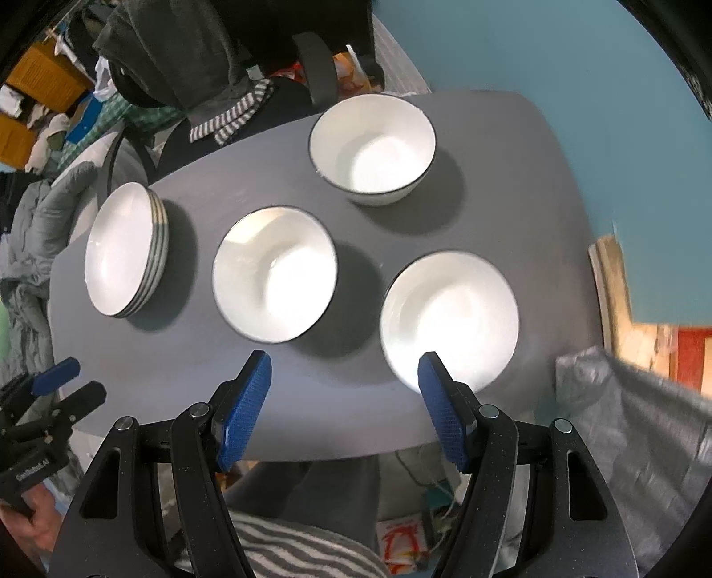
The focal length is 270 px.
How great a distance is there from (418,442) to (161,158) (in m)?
0.833

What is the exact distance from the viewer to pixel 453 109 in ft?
0.824

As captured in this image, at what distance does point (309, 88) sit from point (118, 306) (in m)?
0.420

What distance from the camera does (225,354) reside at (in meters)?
0.264

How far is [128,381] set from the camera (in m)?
0.282

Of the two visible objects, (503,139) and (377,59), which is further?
(377,59)

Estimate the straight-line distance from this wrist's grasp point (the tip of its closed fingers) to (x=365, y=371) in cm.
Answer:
12.4

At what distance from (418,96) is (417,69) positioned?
0.433 metres

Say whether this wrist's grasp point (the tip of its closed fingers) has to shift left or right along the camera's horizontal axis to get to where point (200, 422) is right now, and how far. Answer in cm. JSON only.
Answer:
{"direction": "left", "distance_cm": 4.4}

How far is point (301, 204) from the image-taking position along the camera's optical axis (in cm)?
26.5

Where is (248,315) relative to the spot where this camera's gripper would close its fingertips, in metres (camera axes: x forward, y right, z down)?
(0.100, -0.085, -0.011)

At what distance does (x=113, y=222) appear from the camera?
26.9 cm

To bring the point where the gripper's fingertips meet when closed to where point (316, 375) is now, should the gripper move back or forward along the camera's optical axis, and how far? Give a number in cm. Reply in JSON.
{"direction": "forward", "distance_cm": 12.1}

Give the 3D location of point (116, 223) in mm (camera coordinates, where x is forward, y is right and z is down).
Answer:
(270, -310, -85)

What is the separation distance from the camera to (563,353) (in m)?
0.216

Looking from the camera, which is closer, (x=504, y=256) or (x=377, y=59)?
(x=504, y=256)

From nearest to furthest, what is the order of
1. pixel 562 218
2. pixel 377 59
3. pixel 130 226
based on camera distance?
1. pixel 562 218
2. pixel 130 226
3. pixel 377 59

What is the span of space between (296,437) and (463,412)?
0.227 m

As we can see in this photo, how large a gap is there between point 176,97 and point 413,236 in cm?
69.3

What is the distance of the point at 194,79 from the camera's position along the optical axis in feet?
1.474

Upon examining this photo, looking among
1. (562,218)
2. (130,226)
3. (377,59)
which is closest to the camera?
(562,218)

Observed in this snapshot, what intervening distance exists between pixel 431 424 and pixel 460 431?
194 mm

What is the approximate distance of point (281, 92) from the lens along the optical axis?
524 millimetres

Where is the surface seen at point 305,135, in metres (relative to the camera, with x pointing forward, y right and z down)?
(0.271, -0.043, -0.168)

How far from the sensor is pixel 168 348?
27.5cm

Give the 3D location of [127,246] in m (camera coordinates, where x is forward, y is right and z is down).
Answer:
(0.276, -0.285, -0.053)
